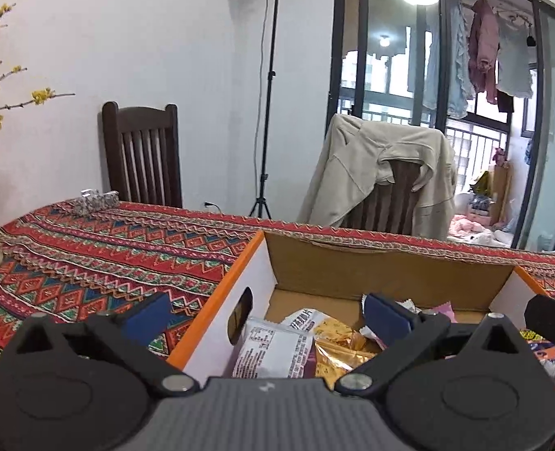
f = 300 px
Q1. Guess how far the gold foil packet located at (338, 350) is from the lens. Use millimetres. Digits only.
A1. 205

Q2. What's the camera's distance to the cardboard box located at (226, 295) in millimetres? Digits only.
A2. 221

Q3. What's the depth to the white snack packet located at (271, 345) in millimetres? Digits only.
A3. 193

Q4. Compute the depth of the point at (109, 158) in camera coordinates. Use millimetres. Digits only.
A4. 695

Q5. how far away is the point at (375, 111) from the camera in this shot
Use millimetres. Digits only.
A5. 1871

